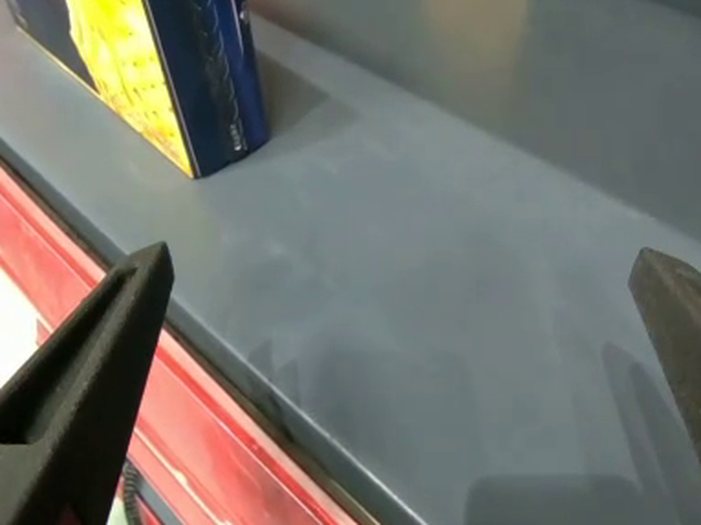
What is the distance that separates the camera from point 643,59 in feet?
0.973

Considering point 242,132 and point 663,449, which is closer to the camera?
point 663,449

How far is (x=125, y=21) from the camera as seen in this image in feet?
0.671

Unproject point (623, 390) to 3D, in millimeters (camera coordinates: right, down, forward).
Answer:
(78, 37, 167)

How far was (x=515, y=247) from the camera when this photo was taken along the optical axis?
20.7cm

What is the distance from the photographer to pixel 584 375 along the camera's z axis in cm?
17.1

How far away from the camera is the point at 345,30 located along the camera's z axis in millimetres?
318

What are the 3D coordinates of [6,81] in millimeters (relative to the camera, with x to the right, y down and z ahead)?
(-158, -83, 279)

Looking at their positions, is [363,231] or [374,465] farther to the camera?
[363,231]

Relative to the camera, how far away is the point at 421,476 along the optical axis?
15.2 centimetres

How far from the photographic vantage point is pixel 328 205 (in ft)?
0.729

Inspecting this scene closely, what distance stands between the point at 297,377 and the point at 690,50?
0.880ft

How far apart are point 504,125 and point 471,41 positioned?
0.249ft

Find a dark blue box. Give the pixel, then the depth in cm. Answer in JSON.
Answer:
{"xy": [156, 46], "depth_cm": 19.8}

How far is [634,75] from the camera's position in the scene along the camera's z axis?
0.286 meters

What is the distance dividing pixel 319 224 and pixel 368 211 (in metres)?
0.019

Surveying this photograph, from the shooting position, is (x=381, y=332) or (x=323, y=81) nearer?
(x=381, y=332)

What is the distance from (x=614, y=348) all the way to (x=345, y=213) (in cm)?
10.1
